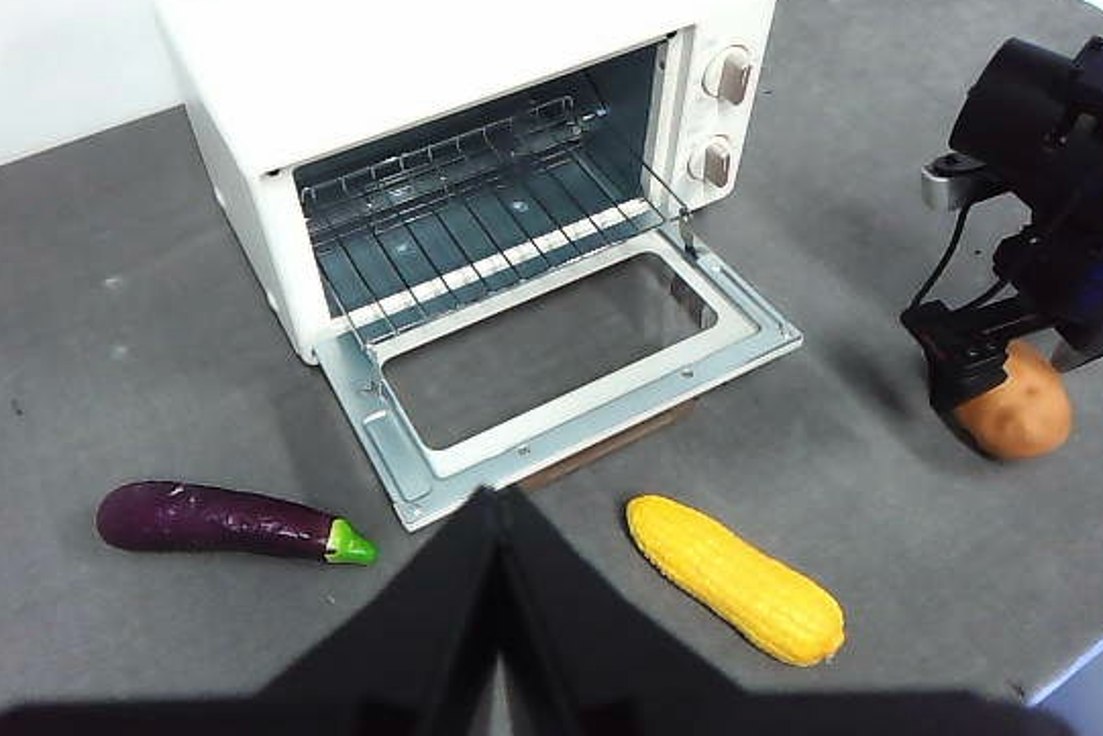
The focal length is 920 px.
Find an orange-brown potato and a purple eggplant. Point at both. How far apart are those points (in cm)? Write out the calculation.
Orange-brown potato: at (1018, 412), depth ≈ 56.7 cm
Purple eggplant: at (225, 520), depth ≈ 55.3 cm
Difference across the image ≈ 48.3 cm
Depth difference = 56.7 - 55.3 = 1.4 cm
Distance = √(difference across the image² + depth difference²) = √(48.3² + 1.4²) = 48.3 cm
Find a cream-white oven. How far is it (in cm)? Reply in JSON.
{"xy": [443, 23], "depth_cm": 57.6}
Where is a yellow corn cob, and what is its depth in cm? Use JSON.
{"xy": [732, 580], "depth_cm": 51.6}
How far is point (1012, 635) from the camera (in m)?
0.528
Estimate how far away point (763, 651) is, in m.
0.524
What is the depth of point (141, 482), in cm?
57.4
